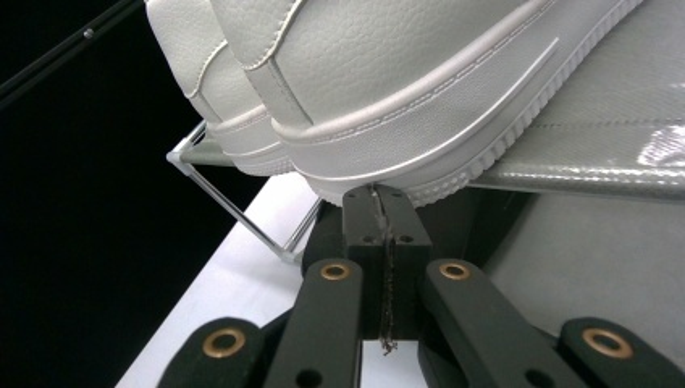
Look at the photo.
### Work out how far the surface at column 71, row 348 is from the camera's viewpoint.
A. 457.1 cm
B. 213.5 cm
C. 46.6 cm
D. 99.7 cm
D

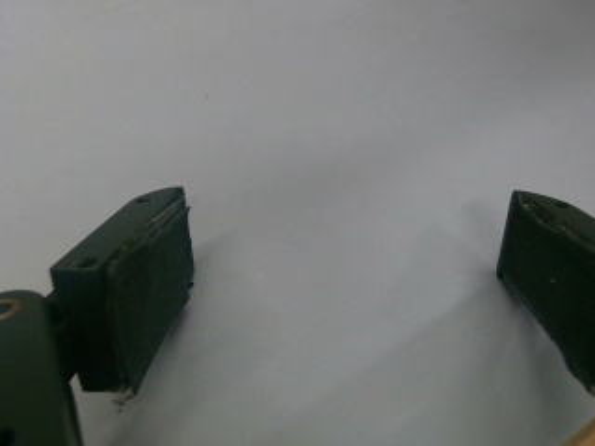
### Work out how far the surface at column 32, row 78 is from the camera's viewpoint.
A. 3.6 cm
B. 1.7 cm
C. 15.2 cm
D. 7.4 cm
C

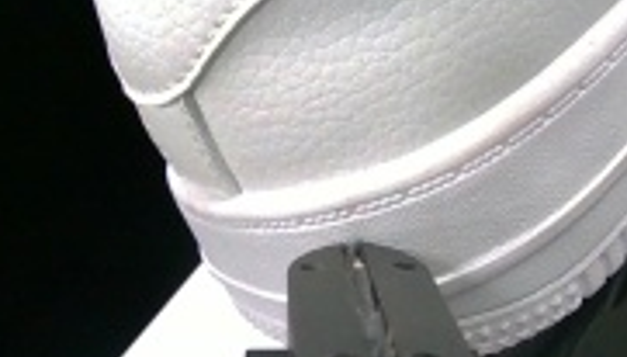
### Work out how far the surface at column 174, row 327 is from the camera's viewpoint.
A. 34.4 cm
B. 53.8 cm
B

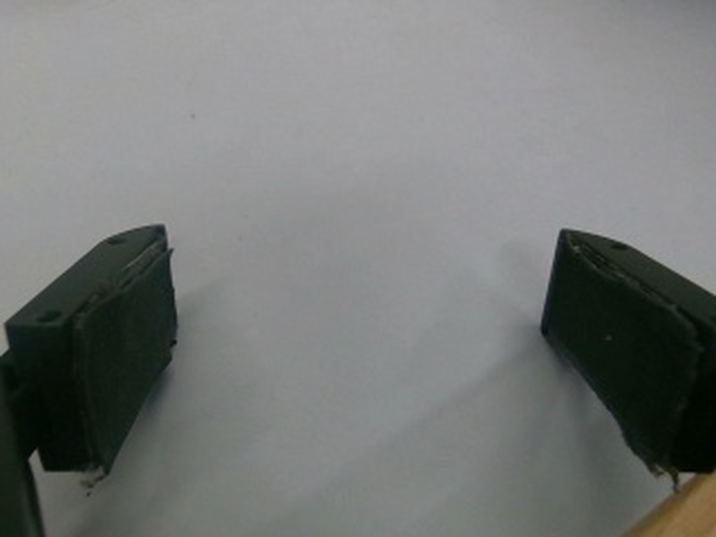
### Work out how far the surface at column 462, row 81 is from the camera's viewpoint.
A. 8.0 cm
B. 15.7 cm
B

